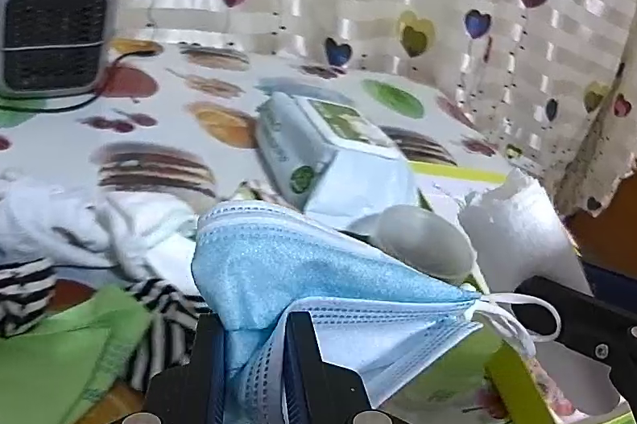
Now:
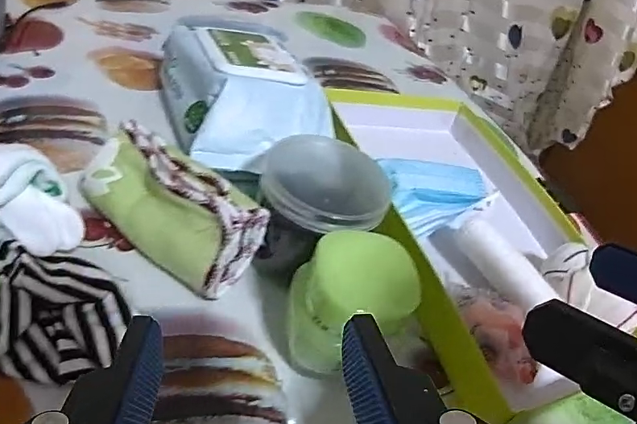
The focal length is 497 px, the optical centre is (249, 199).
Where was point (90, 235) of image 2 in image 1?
hidden
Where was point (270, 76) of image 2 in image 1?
[371, 151]
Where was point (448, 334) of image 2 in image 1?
[510, 373]
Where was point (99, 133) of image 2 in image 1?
[209, 185]
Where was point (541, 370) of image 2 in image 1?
[578, 406]
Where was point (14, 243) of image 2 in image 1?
[160, 281]
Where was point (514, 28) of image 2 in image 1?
[551, 102]
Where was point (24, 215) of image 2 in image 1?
[170, 257]
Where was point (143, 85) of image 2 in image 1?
[240, 142]
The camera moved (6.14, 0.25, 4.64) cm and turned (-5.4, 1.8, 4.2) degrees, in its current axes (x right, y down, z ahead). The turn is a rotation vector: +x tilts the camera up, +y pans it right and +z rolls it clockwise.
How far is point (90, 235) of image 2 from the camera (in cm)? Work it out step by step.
Match in image 1: hidden, so can't triangulate
Depth by eye ~ 27.0 cm
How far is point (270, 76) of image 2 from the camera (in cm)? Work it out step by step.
Match in image 1: (371, 151)
Lens distortion: small
With the camera's turn undone = (371, 151) rotated by (5.4, -1.8, -4.2) degrees = (351, 95)
Parallax in x = 351 - 270 = 81 px
Pixels from centre = 351 - 249 = 102 px
Depth = (focal length * move right - pixels from centre * move ahead) / parallax = (497 * 6.14 - 102 * 4.64) / 81 = (3051.58 - 473.28) / 81 = 2578.3 / 81 = 31.8 cm
